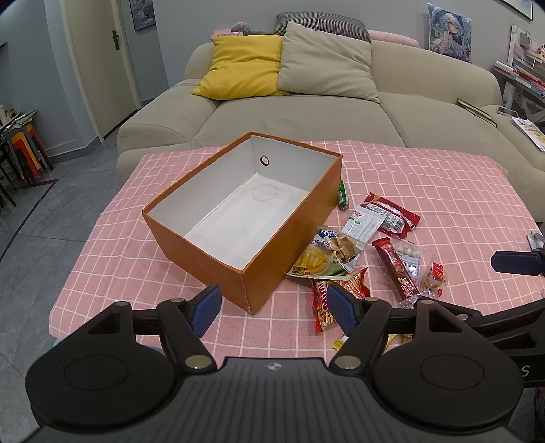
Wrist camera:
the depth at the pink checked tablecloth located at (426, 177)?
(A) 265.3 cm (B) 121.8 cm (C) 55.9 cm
C
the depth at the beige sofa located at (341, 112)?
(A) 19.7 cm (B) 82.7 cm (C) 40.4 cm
B
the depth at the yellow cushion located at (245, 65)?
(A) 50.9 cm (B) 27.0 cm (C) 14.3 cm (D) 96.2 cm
D
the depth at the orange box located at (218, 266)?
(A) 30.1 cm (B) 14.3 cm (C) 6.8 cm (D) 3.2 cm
A
